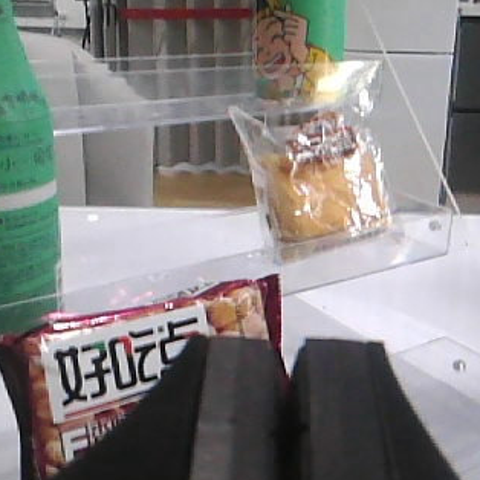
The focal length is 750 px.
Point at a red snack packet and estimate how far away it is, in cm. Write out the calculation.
Location: (77, 373)
Endpoints: (15, 412), (247, 279)
Apparent span = sqrt((247 - 15)^2 + (412 - 279)^2) = 267 px
Actual span ≈ 12.5 cm
Depth = focal length * actual span / apparent span = 750 * 12.5 / 267 = 35.1 cm
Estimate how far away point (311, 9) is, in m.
0.496
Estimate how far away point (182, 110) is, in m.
0.464
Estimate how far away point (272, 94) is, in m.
0.504
